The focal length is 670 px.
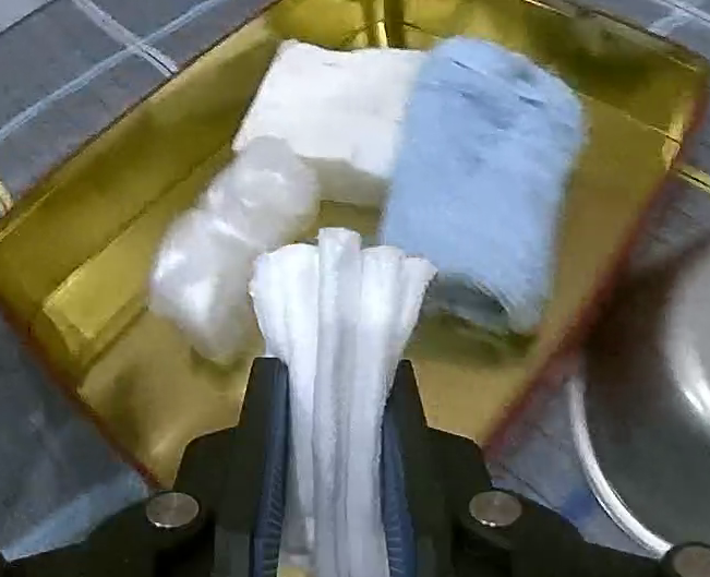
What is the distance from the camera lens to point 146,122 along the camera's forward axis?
0.814 feet

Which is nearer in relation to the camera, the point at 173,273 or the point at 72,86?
the point at 173,273

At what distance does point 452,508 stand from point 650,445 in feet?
0.41

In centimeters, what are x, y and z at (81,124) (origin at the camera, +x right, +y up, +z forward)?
(-13.8, 8.0, 31.1)

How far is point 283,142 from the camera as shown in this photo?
232 mm

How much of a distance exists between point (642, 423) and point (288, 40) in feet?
0.70

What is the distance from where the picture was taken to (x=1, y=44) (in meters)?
0.36

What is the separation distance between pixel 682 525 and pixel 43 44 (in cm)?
40.5

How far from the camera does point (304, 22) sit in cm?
28.5

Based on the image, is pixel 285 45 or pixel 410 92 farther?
pixel 285 45

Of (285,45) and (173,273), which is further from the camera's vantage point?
(285,45)

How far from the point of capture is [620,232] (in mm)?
242

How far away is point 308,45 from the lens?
27.9 cm

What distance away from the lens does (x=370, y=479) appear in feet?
0.34

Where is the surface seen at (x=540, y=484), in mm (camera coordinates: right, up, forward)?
(57, -62, 198)

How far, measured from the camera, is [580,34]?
0.26 meters

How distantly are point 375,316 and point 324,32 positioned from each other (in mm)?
220

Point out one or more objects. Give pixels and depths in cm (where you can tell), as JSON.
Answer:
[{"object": "white foam block", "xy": [322, 112], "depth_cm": 25.6}, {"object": "rolled blue towel", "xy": [486, 178], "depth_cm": 22.3}, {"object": "crumpled clear plastic wad", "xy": [224, 254]}, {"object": "folded white cloth", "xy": [345, 340], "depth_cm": 11.5}, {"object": "gold tray", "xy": [73, 263], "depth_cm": 25.3}]
